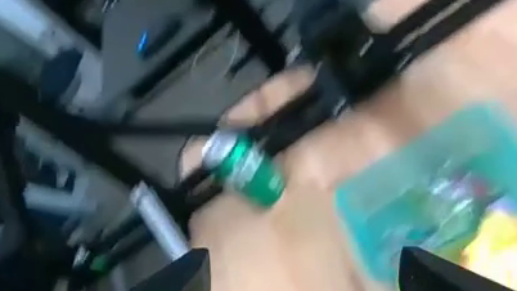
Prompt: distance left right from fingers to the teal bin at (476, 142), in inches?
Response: About 8.2 in to the right.

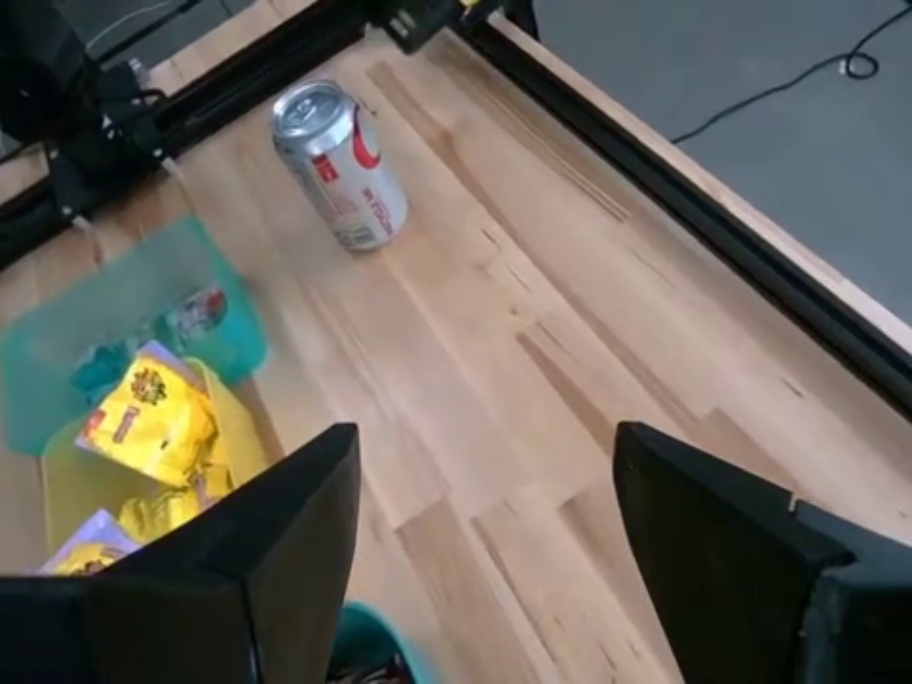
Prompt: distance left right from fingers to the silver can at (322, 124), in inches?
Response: About 3.4 in to the left.

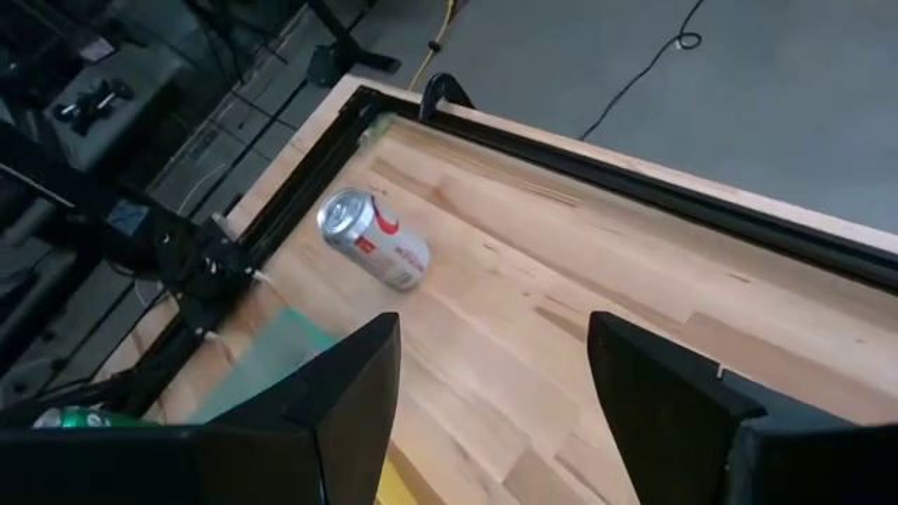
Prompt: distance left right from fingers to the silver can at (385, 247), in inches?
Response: About 3.3 in to the left.

